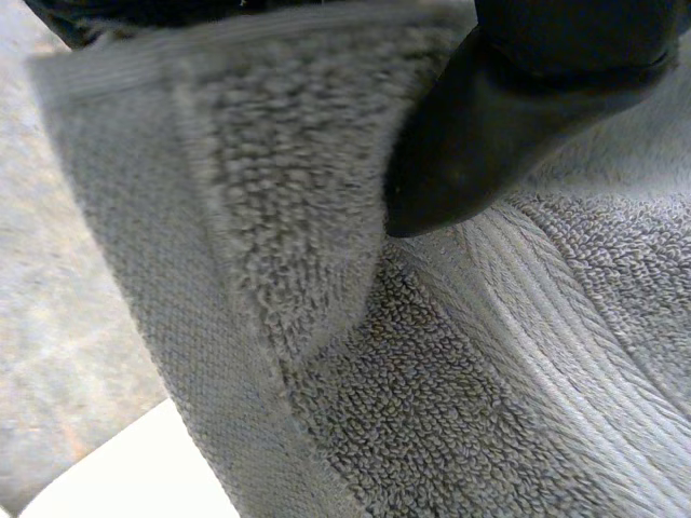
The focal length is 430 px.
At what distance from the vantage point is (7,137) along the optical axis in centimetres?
44.9

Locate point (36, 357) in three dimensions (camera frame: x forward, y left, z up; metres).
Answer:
(0.478, 0.353, -0.108)

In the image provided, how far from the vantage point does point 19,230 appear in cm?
46.0

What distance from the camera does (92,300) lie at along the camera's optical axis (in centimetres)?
49.6

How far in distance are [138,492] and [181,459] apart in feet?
0.147

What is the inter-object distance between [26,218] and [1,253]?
0.045 m

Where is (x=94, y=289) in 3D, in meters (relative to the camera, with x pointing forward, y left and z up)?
(0.496, 0.297, -0.032)

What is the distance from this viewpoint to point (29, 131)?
1.497ft

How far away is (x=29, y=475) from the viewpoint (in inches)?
19.11

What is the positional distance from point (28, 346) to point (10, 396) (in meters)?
0.058

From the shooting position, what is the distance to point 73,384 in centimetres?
49.6

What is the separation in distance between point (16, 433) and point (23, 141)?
1.071ft

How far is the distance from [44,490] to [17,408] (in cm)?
10.0

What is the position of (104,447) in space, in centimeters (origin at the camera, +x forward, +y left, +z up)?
(50.7, 29.3, -22.3)

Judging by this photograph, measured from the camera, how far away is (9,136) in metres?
0.450

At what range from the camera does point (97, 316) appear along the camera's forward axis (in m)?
0.501

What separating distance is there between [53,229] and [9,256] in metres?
0.051

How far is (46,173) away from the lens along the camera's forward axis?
466 mm
